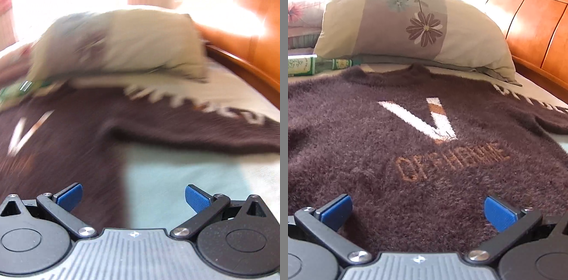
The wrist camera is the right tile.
Q1. More than 80 centimeters between the camera and the spot at pixel [464, 83]? Write 1 for yes and 0 for no.
A1. 0

Q2. More than 29 centimeters between the camera and the spot at pixel [468, 95]? Write 1 for yes and 0 for no.
A2. 1

Q3. More than 30 centimeters between the camera and the spot at pixel [551, 199]? Write 1 for yes and 0 for no.
A3. 0

